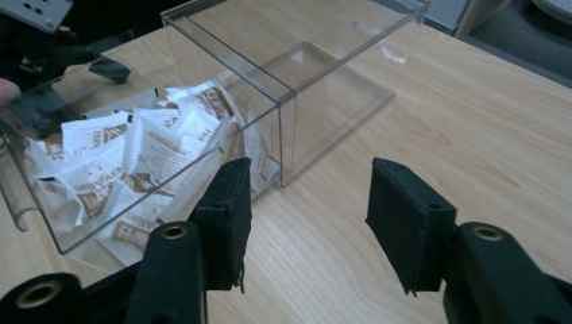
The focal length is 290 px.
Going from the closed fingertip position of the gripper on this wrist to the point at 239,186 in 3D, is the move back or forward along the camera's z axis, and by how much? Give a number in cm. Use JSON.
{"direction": "back", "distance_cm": 3.0}

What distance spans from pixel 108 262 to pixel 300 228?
0.484 ft

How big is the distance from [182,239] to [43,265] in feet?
0.85

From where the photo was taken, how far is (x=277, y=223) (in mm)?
260

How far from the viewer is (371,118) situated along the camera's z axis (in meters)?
0.33

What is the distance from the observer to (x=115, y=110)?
0.27 m

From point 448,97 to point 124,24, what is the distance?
159.4 centimetres

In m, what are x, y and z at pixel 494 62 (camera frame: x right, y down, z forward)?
(0.281, -0.133, 0.391)

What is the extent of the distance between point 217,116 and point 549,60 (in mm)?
1757

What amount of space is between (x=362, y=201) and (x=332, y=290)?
0.08 meters

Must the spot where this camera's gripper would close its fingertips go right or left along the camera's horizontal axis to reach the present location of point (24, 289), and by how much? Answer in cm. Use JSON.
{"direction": "left", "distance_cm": 5.6}

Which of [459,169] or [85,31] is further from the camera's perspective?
[85,31]

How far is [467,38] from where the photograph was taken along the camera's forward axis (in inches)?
57.96

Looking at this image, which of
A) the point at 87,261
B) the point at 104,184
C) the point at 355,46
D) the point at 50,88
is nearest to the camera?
the point at 87,261

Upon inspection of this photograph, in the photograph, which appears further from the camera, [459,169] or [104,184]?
[459,169]

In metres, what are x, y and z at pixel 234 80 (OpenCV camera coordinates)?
(-0.039, -0.062, 0.224)

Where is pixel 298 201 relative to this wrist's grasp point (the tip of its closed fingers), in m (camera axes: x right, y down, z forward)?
(0.003, 0.031, 0.159)

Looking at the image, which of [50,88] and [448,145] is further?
[448,145]

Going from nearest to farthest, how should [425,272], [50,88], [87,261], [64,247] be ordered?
1. [425,272]
2. [64,247]
3. [87,261]
4. [50,88]

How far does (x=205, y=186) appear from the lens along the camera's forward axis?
0.696ft

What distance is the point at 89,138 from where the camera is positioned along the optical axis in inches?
9.08

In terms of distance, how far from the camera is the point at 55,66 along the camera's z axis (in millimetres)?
306

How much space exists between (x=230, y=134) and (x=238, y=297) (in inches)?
4.97

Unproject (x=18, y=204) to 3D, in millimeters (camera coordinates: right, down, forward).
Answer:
(-151, 24, 165)

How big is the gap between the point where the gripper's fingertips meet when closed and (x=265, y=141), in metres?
0.11

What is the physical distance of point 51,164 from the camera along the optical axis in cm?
22.2

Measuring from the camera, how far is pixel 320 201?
272 millimetres
